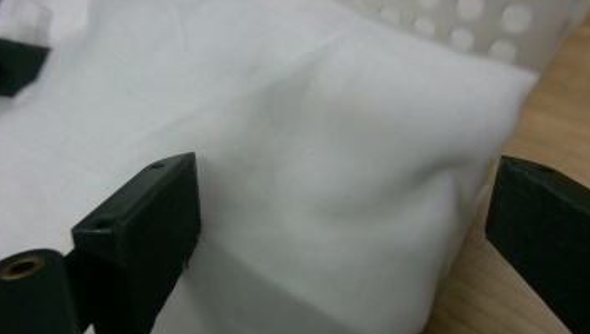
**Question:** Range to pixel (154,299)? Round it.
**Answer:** Depth: 0.08 meters.

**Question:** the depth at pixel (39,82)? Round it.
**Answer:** The camera is 0.15 meters from pixel (39,82).

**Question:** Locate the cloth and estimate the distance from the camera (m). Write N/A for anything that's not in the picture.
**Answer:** (288,144), 0.10 meters

